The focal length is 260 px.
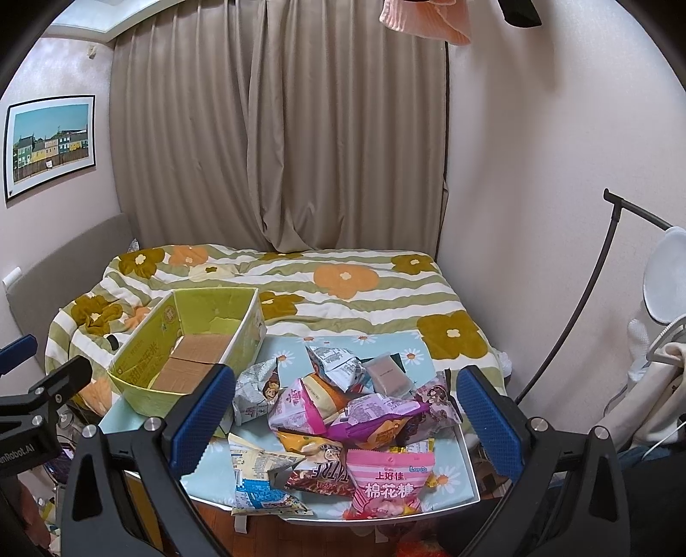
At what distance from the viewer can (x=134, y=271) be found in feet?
3.51

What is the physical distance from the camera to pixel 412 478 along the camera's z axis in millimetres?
264

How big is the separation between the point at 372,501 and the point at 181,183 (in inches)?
69.60

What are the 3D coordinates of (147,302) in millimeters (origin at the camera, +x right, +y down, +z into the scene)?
(-967, 49, 1038)

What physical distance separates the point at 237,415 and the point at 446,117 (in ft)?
5.60

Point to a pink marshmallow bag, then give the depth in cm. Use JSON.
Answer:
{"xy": [386, 484], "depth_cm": 25.5}

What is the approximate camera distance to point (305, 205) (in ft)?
4.80

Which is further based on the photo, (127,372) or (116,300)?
(116,300)

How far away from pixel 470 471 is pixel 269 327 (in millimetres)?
765

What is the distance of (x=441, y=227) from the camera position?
1519mm

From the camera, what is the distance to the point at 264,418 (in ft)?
1.35

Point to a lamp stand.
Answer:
(589, 288)

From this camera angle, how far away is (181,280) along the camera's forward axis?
44.89 inches

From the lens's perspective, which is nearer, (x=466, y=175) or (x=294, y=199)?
(x=466, y=175)

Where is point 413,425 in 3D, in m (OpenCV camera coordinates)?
(0.106, 0.202, 0.355)

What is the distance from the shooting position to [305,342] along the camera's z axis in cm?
59.9

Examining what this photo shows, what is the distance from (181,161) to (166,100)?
0.45 meters

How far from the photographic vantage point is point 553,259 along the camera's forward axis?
63.2 cm

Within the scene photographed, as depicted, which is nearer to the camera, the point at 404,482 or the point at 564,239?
the point at 404,482
